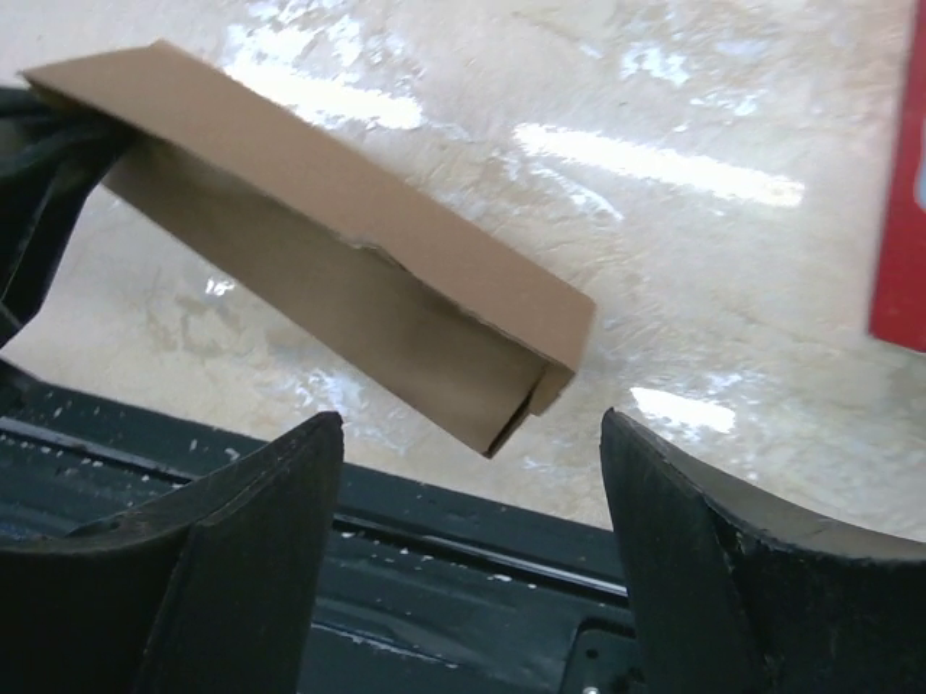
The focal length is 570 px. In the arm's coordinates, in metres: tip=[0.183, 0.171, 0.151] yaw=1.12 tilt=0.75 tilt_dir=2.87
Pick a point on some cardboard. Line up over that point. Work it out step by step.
Cardboard: pixel (489, 367)
Spot straight below the gripper: (497, 382)
Error right in the image ≈ -0.004 m
Error up in the image ≈ 0.005 m
Image right, in the arm's axes = (cos(yaw), sin(yaw)) = (cos(1.12), sin(1.12)) = (0.436, 0.900)
Image up, in the arm's axes = (-sin(yaw), cos(yaw)) = (-0.900, 0.436)
Move = error right × image right + error up × image up = -0.004 × (0.436, 0.900) + 0.005 × (-0.900, 0.436) = (-0.006, -0.001) m
Target = tip + move = (0.183, 0.171) + (-0.006, -0.001) = (0.177, 0.170) m
Length of the move = √((-0.006)² + (-0.001)²) = 0.006 m
Lined up before the move (within 0.02 m)? 0.006 < 0.02, so yes
